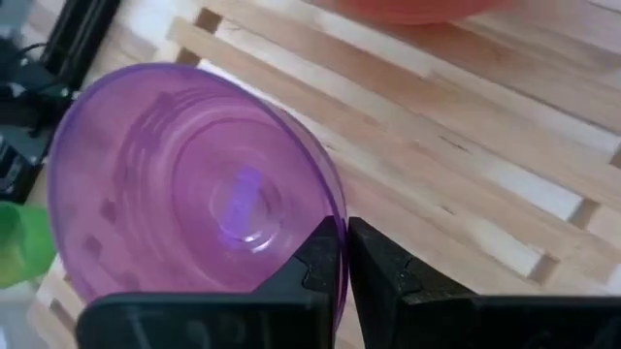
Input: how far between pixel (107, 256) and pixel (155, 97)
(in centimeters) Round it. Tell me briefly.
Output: From pixel (107, 256) to pixel (155, 97) it is 7 centimeters.
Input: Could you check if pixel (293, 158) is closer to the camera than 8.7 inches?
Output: yes
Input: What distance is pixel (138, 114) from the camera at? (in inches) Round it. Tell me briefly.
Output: The distance between the lens and pixel (138, 114) is 5 inches.
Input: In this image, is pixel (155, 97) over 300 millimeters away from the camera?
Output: no
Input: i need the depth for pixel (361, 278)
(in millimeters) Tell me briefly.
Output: The camera sees pixel (361, 278) at a depth of 81 millimeters.
